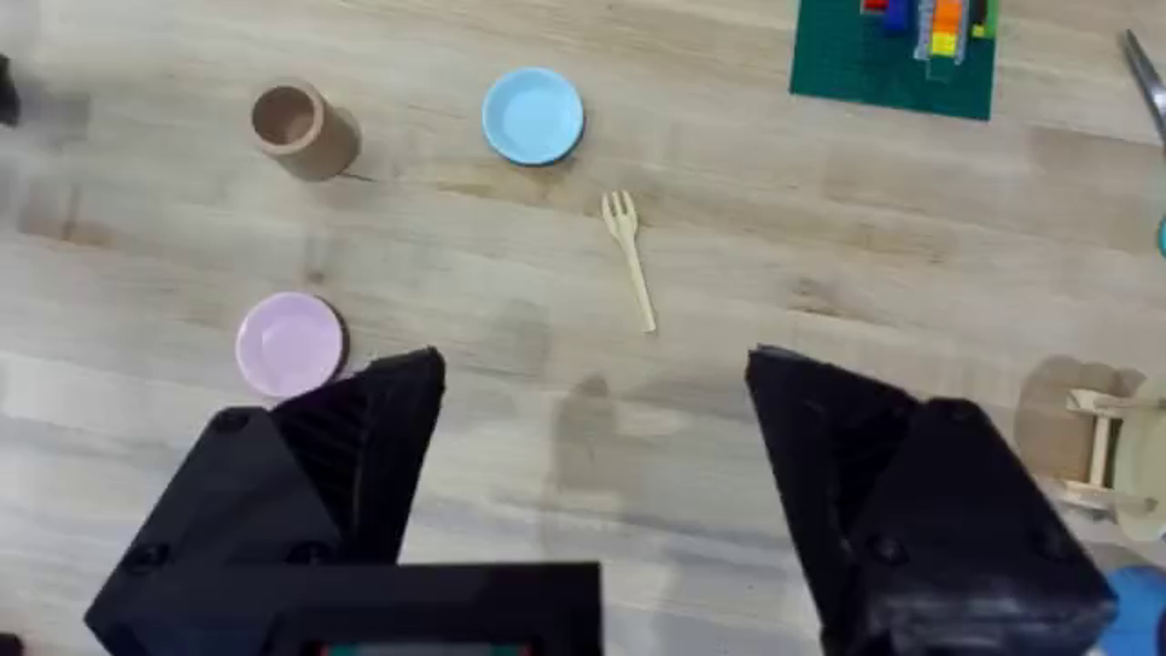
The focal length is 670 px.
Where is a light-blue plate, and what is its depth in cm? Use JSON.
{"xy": [532, 108], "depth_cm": 52.8}
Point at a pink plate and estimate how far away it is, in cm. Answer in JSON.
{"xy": [288, 345], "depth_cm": 50.2}
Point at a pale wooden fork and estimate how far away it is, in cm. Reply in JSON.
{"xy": [622, 219], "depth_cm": 51.6}
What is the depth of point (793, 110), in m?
0.534
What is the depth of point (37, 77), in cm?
53.6
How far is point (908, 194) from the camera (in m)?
0.526
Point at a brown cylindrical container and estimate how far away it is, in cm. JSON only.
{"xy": [305, 130], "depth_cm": 50.8}
